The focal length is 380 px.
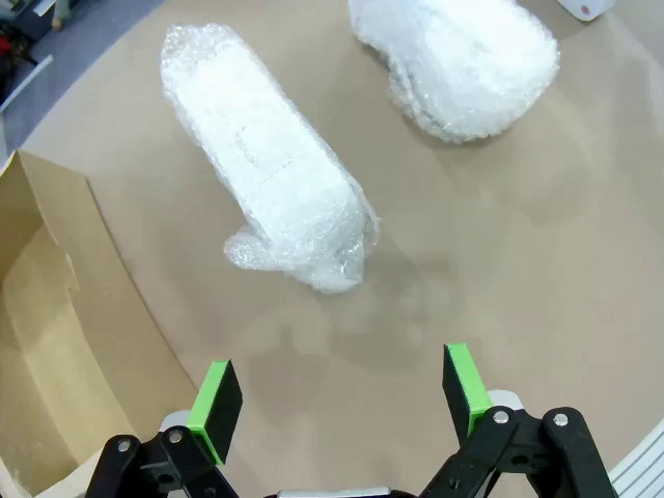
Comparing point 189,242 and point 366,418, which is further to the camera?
point 189,242

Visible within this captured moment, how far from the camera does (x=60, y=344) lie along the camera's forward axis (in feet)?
0.917

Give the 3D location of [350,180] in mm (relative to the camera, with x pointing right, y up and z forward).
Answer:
(7, 37, 184)

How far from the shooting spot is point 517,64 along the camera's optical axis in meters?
0.165

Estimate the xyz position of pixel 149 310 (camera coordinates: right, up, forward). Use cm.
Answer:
(-14.6, -4.4, 27.1)

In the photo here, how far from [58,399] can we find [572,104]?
1.710ft

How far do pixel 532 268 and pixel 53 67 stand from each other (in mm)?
2472

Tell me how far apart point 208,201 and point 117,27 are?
200.6 centimetres

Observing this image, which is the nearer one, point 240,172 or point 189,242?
point 240,172

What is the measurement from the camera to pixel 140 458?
0.289ft

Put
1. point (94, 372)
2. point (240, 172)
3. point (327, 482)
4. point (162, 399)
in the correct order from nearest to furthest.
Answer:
point (240, 172), point (162, 399), point (327, 482), point (94, 372)

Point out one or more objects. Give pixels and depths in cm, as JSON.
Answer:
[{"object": "open box", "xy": [42, 343], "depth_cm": 28.4}]

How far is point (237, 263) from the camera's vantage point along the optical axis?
178mm

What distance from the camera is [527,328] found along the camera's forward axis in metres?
0.228

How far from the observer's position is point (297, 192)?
18.0cm

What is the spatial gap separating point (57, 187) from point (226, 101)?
0.558 feet

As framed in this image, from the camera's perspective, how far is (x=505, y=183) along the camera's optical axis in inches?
9.45

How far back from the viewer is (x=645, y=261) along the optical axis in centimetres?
21.7
